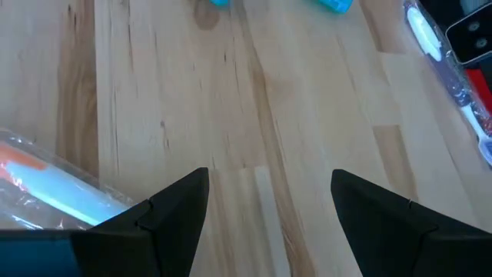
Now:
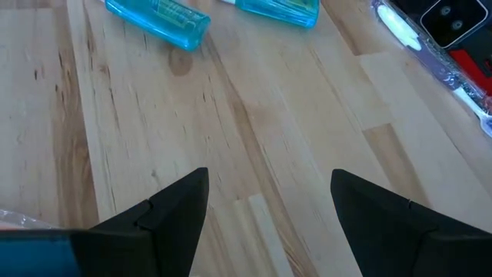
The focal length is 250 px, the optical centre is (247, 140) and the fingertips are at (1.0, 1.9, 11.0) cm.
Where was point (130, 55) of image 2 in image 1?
out of view
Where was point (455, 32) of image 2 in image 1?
[477, 50]
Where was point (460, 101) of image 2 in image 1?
[464, 119]
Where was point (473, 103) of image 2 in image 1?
[477, 123]
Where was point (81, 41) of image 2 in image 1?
out of view
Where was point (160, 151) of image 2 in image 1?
[172, 101]
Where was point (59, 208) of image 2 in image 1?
[57, 136]
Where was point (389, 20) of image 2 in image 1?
[416, 24]
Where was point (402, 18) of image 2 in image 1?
[429, 25]
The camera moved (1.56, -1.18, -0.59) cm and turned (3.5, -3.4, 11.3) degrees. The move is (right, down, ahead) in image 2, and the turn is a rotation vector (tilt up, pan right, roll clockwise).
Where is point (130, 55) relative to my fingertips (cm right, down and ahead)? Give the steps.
Same point in image 1: out of view, so can't triangulate
Depth by eye ≈ 17.0 cm
Right of the camera = (x - centre x) * depth / focal length = (130 - 247) * 17.0 / 250 = -8.0 cm
Down from the camera = (y - centre y) * depth / focal length = (55 - 140) * 17.0 / 250 = -5.8 cm
From the fingertips = (right, down, depth) - fingertips = (-8.0, -5.8, 17.0) - (1.0, 1.9, 11.0) = (-9.0, -7.7, 6.0) cm
Would the fingertips close on that exact spot? no
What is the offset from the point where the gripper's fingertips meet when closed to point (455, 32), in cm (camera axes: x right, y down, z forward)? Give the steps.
Same point in image 1: (477, 50)
Lens distortion: small
Without the rotation = (477, 50) rotated by (-3.5, 3.4, -11.3) degrees = (477, 17)
Disparity in x = 477 - 455 = 22 px
Pixels from centre = 477 - 247 = 230 px
Depth = (focal length * move right - pixels from centre * move ahead) / disparity = (250 * 1.56 - 230 * (-0.59)) / 22 = (390 - (-135.7)) / 22 = 525.7 / 22 = 23.9 cm
Right of the camera ≈ 20.2 cm
Down from the camera ≈ -10.5 cm
From the fingertips = (right, down, depth) - fingertips = (20.2, -10.5, 23.9) - (1.0, 1.9, 11.0) = (19.2, -12.4, 12.9) cm
Would the fingertips close on that exact spot? no
